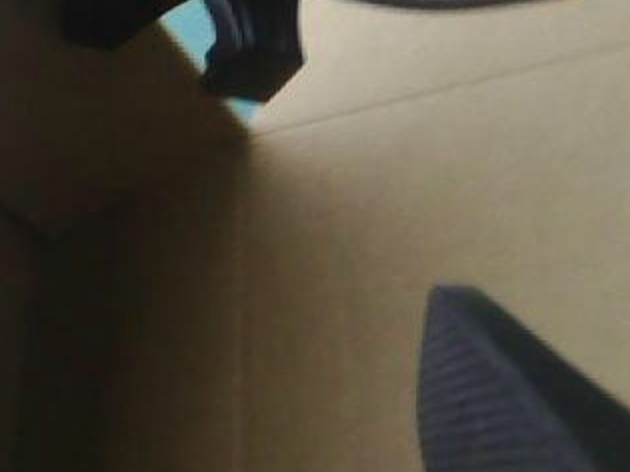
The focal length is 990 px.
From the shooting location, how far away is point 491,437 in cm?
10.2

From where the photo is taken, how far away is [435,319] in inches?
4.54

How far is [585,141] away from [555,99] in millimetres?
19

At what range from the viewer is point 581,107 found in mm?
353

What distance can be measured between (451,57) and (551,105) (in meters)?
0.04

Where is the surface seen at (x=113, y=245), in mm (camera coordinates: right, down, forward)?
(-83, 4, 406)

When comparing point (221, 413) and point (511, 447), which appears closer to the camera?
point (511, 447)

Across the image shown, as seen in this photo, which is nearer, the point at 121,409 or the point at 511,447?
the point at 511,447

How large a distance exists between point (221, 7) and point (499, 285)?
14.6 centimetres

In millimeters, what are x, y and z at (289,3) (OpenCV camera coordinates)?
(-6, -61, 258)

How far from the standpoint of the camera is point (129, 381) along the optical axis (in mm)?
382

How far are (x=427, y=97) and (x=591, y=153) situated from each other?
6.3 cm

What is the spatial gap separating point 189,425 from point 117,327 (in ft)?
0.17

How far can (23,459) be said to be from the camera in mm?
386

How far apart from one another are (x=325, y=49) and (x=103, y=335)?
14.6 cm

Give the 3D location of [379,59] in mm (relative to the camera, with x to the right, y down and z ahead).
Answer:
(26, -70, 390)

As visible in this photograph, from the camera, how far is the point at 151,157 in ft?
1.28

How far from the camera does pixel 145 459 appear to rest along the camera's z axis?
369mm

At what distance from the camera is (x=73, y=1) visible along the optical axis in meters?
0.28

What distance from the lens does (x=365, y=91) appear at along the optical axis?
15.26 inches

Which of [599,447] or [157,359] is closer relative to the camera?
[599,447]
